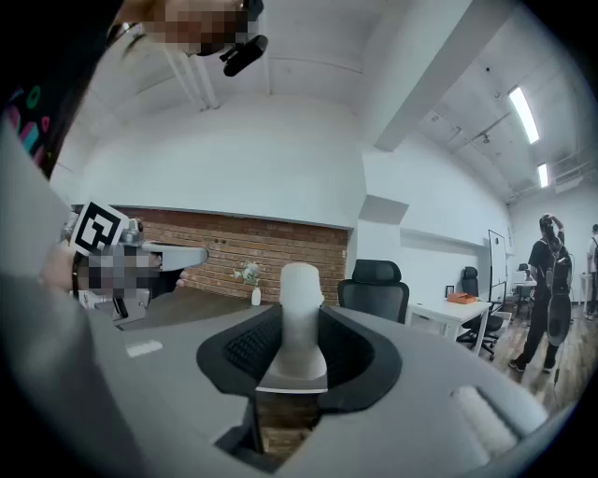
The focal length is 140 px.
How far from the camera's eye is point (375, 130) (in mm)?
944

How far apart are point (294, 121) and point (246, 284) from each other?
161.0 cm

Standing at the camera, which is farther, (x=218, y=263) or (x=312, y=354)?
(x=218, y=263)

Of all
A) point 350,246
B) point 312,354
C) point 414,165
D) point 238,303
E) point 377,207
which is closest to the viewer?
point 312,354

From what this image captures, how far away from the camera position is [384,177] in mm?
954

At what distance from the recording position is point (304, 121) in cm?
121.6

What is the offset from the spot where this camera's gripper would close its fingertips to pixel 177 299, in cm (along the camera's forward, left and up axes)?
(57.3, 77.4, -33.7)

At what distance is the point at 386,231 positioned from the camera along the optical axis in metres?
1.038

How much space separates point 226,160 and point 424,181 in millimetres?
2064

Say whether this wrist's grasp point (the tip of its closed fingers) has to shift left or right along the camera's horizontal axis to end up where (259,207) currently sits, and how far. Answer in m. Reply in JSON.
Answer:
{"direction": "left", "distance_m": 0.310}

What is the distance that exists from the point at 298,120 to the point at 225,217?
3.980 feet

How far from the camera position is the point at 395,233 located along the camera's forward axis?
104.4 cm

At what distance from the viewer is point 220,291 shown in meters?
1.012

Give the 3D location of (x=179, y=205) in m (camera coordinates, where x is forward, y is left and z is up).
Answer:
(0.957, 1.026, 0.269)

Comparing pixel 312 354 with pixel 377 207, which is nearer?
pixel 312 354

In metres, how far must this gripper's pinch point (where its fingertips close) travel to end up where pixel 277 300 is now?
1.055

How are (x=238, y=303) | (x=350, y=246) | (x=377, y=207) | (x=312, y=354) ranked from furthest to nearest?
(x=350, y=246)
(x=377, y=207)
(x=238, y=303)
(x=312, y=354)

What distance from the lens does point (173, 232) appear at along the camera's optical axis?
103.4 cm

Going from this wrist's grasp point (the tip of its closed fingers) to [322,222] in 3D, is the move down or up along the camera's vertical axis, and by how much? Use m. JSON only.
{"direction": "up", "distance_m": 0.167}

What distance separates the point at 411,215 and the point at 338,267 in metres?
0.881

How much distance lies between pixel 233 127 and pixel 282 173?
2.631 ft

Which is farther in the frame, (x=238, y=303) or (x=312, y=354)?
(x=238, y=303)

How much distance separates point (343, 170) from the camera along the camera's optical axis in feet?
3.772

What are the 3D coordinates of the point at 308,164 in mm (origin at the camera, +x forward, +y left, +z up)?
(1123, -61, 623)

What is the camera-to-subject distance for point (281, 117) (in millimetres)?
1204

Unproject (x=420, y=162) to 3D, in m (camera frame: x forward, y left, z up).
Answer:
(1.275, -1.418, 0.898)

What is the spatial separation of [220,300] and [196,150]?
137.7 centimetres
